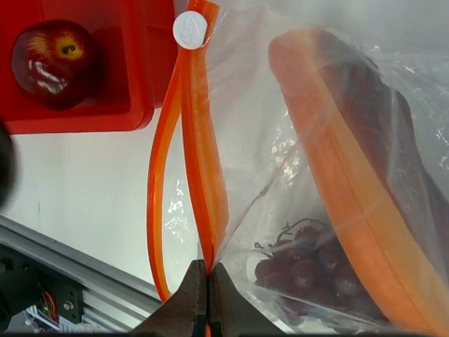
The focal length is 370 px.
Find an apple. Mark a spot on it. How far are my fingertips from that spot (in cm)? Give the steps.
Where the fingertips would meet: at (208, 269), depth ≈ 14.9 cm
Apple: at (54, 52), depth ≈ 30.5 cm
Ahead = object depth − fingertip depth = 30.5 − 14.9 = 15.6 cm
Right of the fingertips ≈ -13.2 cm
Down from the fingertips ≈ -16.2 cm
Straight-line distance = √(ahead² + right² + down²) = √(15.6² + (-13.2)² + (-16.2)²) = 26.1 cm
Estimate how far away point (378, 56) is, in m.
0.24
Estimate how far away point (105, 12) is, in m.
0.34
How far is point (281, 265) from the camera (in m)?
0.29
